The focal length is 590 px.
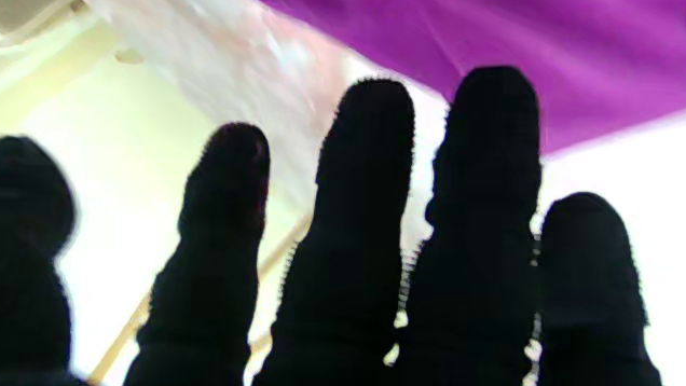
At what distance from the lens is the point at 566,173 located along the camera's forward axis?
1.004ft

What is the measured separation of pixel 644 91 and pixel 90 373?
0.491 metres

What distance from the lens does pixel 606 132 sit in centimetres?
25.2

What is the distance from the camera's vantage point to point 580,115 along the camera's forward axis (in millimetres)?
253

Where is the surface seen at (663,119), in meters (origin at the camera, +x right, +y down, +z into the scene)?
(0.116, -0.027, 0.235)

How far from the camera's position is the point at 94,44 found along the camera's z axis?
639 mm

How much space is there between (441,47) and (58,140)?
460mm

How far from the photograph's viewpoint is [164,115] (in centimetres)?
63.2

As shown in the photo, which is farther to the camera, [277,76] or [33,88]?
[33,88]

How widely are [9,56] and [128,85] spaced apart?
128mm

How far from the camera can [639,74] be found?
22.6cm

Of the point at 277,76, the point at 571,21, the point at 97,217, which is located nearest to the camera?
the point at 571,21

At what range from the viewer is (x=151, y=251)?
1.886 ft

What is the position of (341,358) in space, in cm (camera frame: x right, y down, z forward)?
(0.0, 2.8, 9.9)

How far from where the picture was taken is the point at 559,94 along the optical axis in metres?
0.250

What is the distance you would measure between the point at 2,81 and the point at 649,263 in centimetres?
59.6

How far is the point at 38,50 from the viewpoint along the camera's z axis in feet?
1.998

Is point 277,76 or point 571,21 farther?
point 277,76

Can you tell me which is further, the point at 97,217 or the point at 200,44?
the point at 97,217

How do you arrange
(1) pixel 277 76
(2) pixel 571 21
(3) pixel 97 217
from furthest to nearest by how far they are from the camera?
(3) pixel 97 217, (1) pixel 277 76, (2) pixel 571 21

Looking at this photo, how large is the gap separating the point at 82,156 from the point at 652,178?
1.683 ft

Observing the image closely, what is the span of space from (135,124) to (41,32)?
0.474 feet

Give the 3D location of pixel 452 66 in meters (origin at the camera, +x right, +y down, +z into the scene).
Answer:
(0.048, -0.057, 0.280)
